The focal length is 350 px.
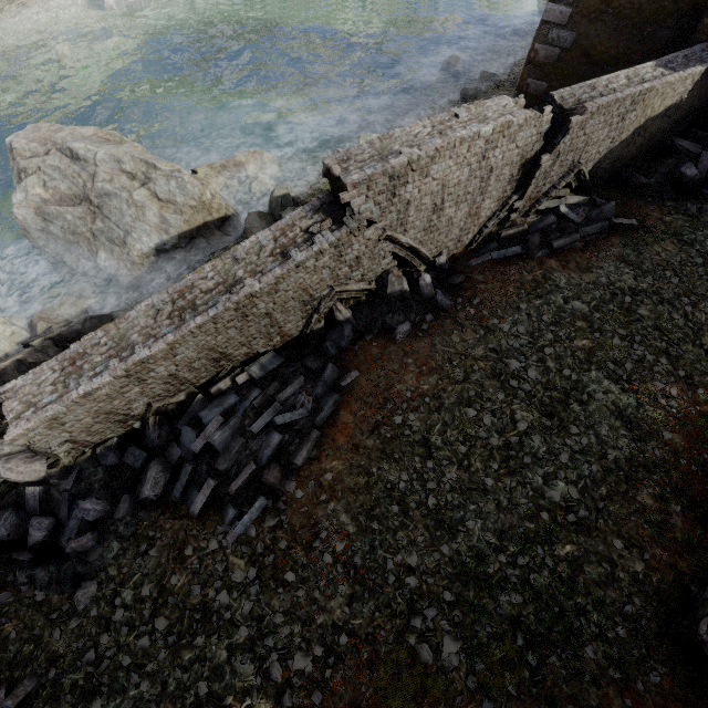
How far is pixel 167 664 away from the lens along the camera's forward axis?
198 inches

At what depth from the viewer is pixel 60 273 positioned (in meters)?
12.0

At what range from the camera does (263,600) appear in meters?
5.36

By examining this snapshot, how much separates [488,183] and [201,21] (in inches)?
945

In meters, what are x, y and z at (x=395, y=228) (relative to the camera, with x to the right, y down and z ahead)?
(0.79, -2.40, 6.77)

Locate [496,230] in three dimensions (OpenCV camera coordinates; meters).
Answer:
(3.39, -2.94, 8.45)

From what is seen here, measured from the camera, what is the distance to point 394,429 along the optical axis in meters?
6.46

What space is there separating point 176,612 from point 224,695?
51.0 inches

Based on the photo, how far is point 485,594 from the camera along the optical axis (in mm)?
5285

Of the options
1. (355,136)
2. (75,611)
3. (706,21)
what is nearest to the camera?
(75,611)

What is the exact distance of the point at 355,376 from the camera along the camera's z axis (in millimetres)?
7141

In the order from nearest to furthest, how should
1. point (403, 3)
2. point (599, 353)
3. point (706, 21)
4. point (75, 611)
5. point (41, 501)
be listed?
1. point (75, 611)
2. point (41, 501)
3. point (599, 353)
4. point (706, 21)
5. point (403, 3)

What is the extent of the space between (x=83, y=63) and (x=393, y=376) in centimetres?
2449

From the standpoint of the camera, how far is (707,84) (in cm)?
812

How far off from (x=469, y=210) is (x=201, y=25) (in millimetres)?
23623

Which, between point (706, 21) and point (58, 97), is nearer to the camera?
point (706, 21)

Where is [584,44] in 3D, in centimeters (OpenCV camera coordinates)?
(661, -886, 1015)

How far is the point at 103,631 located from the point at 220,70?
2417 centimetres

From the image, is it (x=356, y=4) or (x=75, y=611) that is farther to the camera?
(x=356, y=4)

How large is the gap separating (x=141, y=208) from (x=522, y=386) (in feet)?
36.8

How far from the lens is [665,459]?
6.12m

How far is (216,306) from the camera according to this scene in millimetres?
5711

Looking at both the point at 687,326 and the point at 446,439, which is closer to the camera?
the point at 446,439
